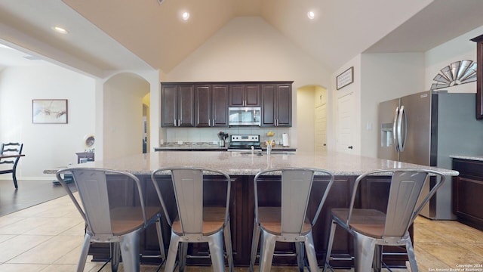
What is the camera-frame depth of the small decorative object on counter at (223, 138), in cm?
484.0
